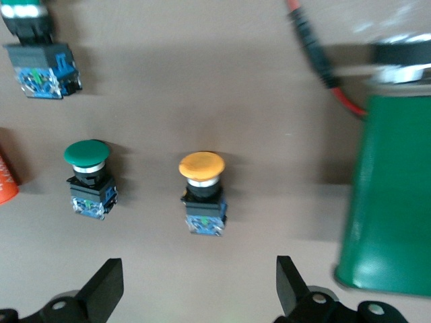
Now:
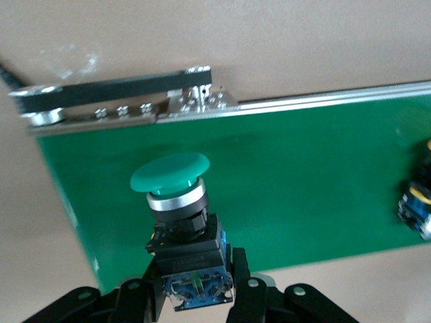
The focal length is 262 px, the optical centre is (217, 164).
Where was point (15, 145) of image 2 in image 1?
[271, 106]
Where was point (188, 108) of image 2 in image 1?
out of view
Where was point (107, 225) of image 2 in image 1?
[402, 209]
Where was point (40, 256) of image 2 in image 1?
[246, 222]
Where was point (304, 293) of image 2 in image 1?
on the gripper
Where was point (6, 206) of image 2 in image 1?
[236, 168]
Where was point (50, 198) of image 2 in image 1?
[281, 167]
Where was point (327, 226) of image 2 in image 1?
out of view
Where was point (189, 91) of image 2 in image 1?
out of view
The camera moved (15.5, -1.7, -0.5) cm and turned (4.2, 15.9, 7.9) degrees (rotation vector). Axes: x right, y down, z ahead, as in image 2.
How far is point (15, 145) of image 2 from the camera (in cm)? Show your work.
Same point in image 1: (271, 106)
Lens distortion: small
Corrected for the turn = (271, 106) rotated by (-4.2, -15.9, -7.9) degrees = (191, 125)
Parallax in x = 191 - 15 = 176 px
Pixels from centre = 191 - 217 = -26 px
Depth = (focal length · move right - pixels from centre · move ahead) / parallax = (262 · 15.5 - (-26) · (-0.5)) / 176 = (4061 - 13) / 176 = 4048 / 176 = 23.0 cm
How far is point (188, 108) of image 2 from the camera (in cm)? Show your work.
Same point in image 1: out of view, so can't triangulate
Estimated depth ≈ 17.8 cm
